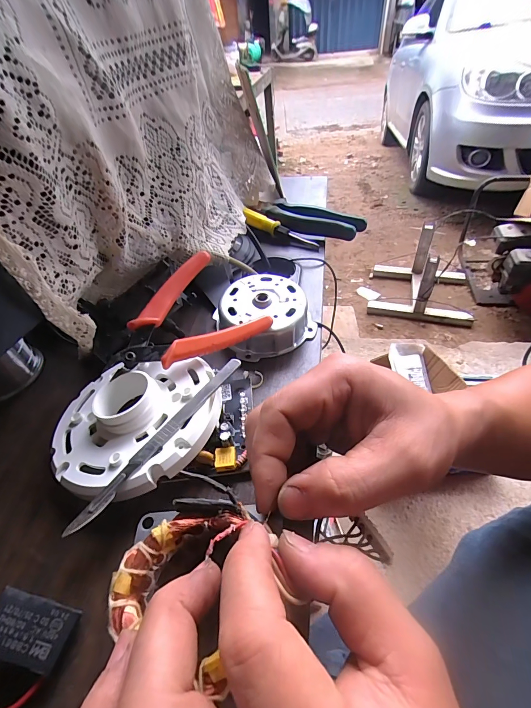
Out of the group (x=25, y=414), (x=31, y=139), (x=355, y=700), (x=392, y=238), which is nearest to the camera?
(x=355, y=700)

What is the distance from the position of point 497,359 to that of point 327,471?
4.443ft

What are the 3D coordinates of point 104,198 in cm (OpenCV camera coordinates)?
(-11.6, -11.2, 23.9)

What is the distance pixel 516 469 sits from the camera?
10.19 inches

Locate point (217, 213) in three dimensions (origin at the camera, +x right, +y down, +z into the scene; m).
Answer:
(-0.054, -0.157, 0.372)

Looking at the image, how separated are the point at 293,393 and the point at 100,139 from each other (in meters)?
0.221

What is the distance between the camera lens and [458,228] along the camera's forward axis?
2.224 metres

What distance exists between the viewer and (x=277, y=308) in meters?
0.281

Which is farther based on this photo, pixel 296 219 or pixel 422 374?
pixel 422 374

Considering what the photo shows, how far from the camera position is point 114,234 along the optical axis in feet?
0.856

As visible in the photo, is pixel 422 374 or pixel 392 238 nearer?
pixel 422 374

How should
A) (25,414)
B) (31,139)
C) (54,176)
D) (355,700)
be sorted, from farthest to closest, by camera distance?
(25,414)
(54,176)
(31,139)
(355,700)

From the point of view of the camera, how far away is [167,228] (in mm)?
303

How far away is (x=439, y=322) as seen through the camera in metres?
1.518

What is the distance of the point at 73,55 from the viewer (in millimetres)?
198

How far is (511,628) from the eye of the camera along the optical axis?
232 mm

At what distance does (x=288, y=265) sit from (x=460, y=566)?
0.332m

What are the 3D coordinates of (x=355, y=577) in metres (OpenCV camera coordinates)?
(0.033, 0.082, 0.122)

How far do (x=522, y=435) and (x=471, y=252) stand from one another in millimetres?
2067

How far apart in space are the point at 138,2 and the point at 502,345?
1446mm

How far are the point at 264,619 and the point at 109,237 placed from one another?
0.879ft

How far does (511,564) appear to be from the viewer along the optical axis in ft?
0.864

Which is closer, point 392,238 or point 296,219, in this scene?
point 296,219
